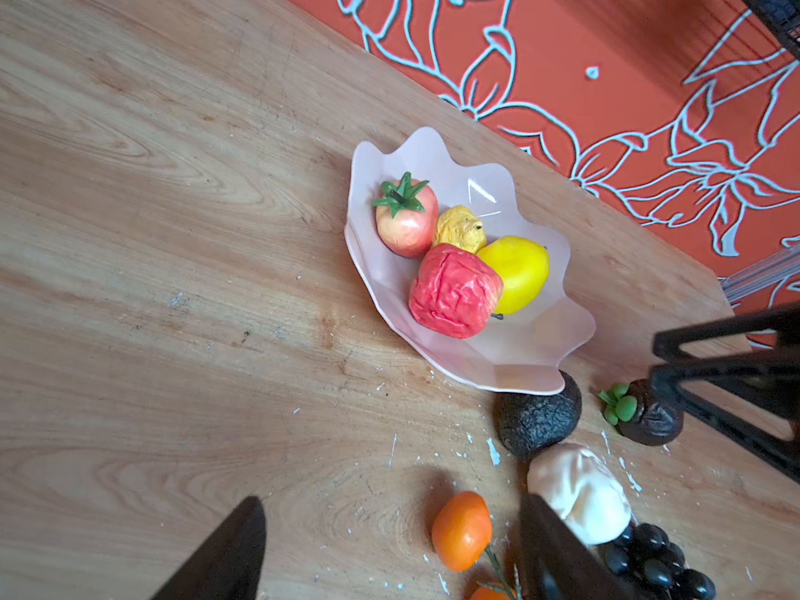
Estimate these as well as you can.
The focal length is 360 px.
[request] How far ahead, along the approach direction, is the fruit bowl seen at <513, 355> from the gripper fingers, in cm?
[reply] Roughly 20.4 cm
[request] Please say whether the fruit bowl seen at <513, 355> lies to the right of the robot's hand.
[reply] Yes
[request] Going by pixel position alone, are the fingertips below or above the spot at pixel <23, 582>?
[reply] Above
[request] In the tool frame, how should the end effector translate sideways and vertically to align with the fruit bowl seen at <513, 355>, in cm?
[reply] 11.0 cm to the right; 9.0 cm down
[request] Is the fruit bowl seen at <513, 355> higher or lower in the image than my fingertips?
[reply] Higher
